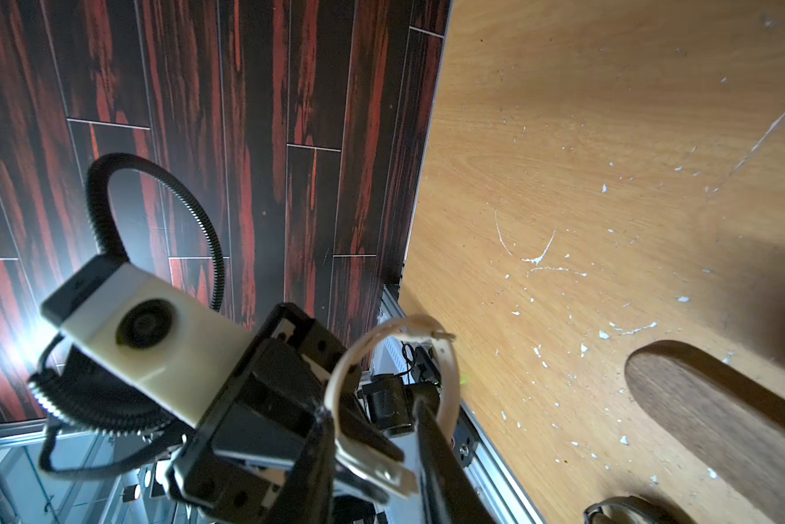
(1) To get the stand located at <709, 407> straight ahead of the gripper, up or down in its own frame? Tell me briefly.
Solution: The gripper should go down.
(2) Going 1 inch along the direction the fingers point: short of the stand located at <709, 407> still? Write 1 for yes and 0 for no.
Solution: 1
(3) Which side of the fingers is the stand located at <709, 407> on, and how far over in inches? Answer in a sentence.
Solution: The left-right offset of the stand located at <709, 407> with respect to the end effector is 7 inches to the right.
